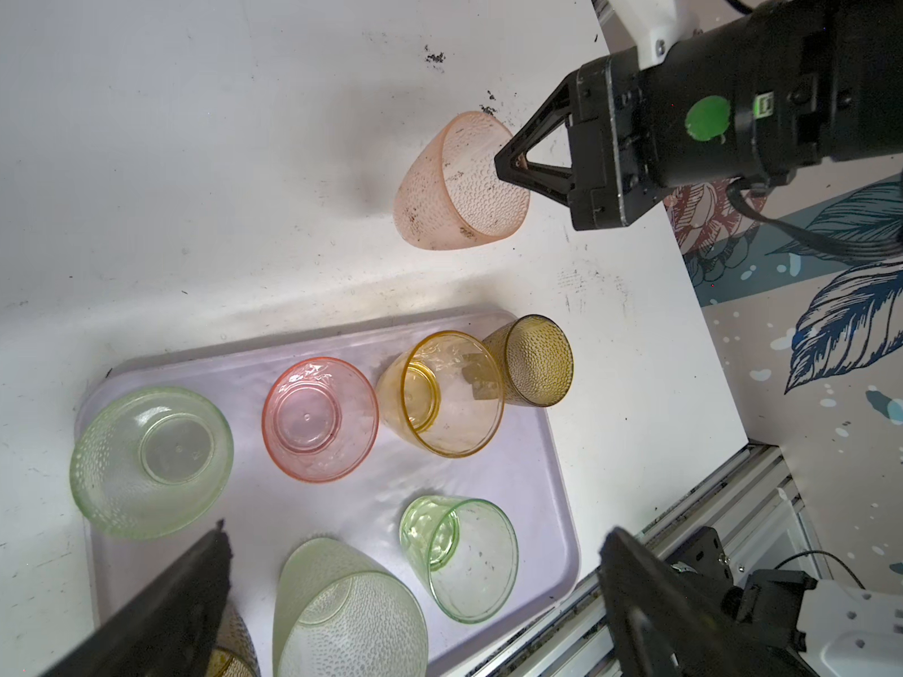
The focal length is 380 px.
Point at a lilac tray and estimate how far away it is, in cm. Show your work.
Pixel: (275, 511)
Opposite edges: (91, 554), (560, 476)
Span in the image = sqrt((560 - 91)**2 + (554 - 476)**2) = 475 px
True span ~ 38.9 cm
Distance = focal length * true span / span in the image = 380 * 38.9 / 475 = 31.1 cm
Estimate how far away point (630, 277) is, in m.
0.513
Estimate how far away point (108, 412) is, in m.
0.200
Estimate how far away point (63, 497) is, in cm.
24.6
